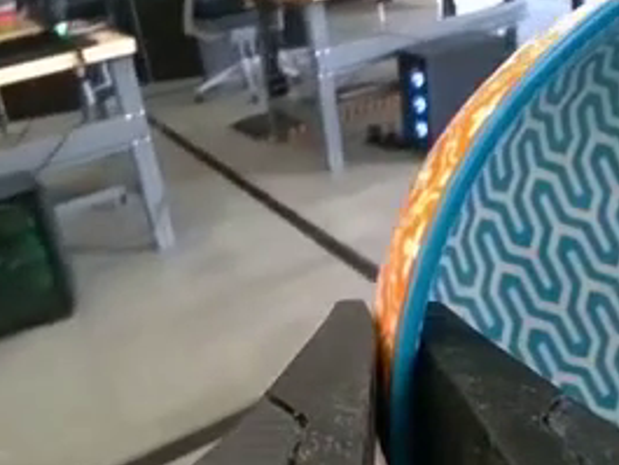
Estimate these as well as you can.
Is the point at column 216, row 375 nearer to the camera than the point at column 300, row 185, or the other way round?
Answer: point at column 216, row 375
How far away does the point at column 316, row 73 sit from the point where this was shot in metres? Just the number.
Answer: 3.51
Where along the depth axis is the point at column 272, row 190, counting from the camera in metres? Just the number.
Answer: 3.62
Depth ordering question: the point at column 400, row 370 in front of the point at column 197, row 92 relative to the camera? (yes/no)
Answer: yes
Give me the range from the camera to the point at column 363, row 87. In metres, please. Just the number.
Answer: 3.95
